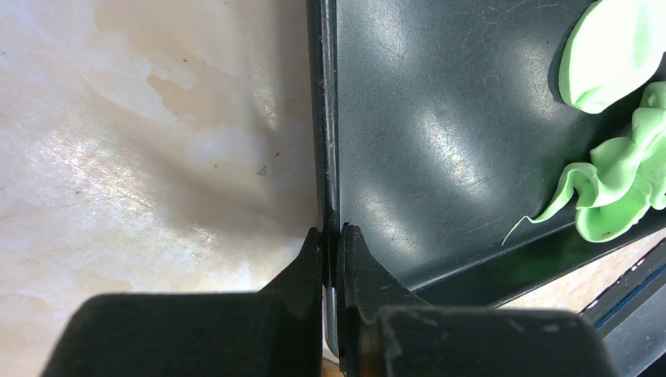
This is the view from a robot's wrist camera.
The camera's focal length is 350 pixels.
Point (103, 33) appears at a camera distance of 9 cm.
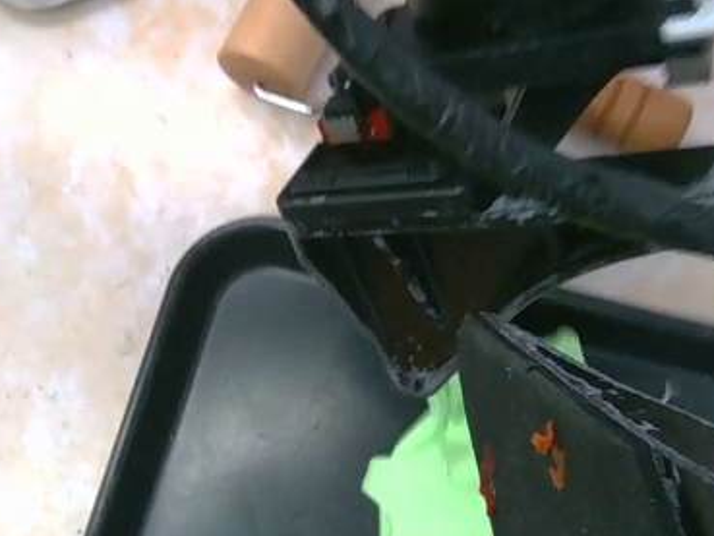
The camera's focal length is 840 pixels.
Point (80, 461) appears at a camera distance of 34 cm.
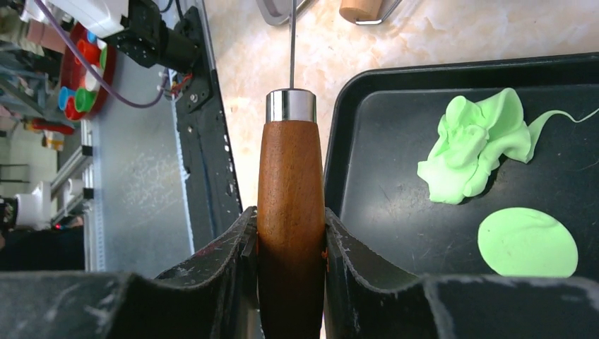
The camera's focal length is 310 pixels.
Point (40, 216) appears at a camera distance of 89 cm.
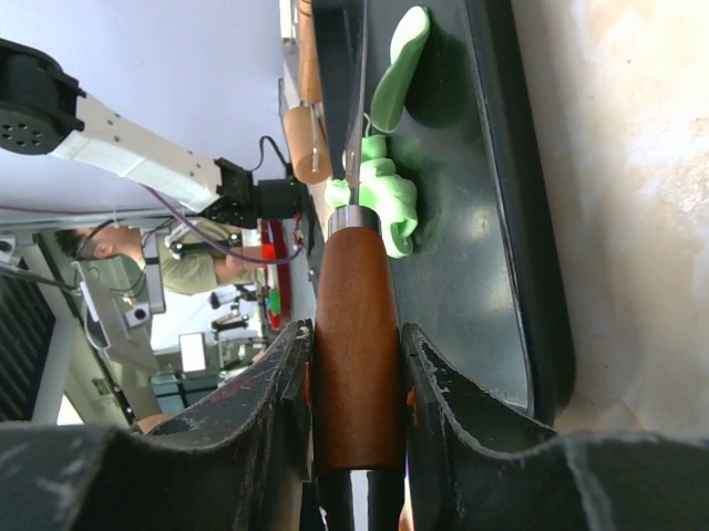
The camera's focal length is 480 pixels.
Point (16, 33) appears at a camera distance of 78 cm.
